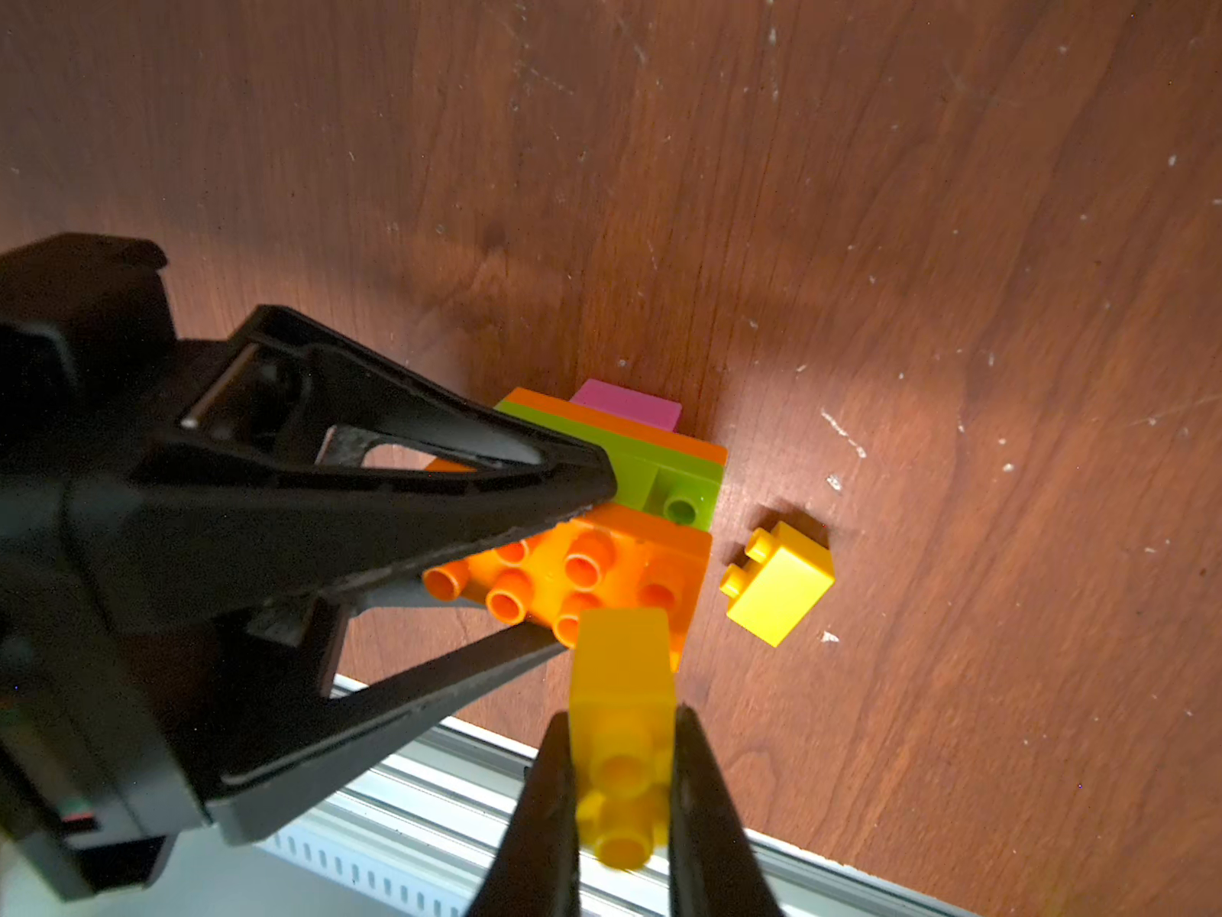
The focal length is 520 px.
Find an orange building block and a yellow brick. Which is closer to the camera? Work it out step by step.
Orange building block: pixel (616, 558), depth ≈ 11.5 cm
Yellow brick: pixel (784, 581), depth ≈ 15.9 cm
Comparison: 11.5 < 15.9
Answer: orange building block
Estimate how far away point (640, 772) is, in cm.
7.3
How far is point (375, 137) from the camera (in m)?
0.16
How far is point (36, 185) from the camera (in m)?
0.19
